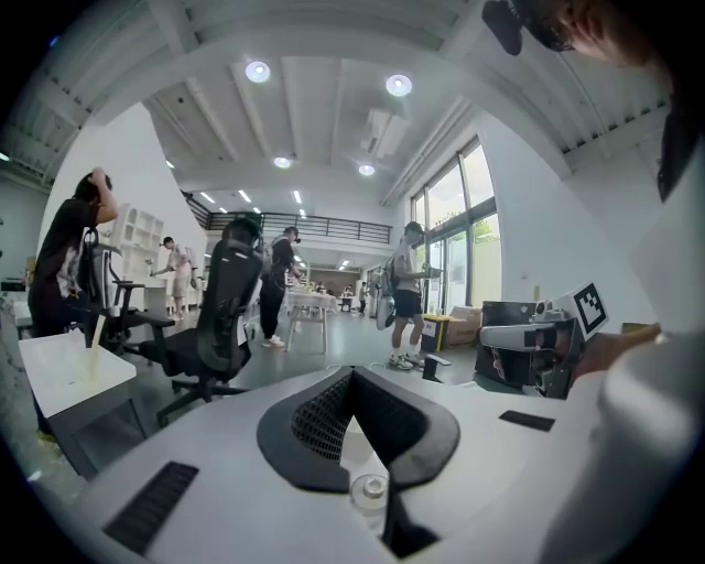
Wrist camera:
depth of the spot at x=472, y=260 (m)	2.96
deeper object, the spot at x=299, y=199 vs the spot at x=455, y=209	spot at x=299, y=199
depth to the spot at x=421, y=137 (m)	3.44
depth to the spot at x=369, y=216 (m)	6.20
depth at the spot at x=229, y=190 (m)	4.99
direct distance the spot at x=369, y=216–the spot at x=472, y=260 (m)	4.27
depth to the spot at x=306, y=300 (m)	1.87
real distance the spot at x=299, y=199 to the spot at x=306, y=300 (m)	5.20
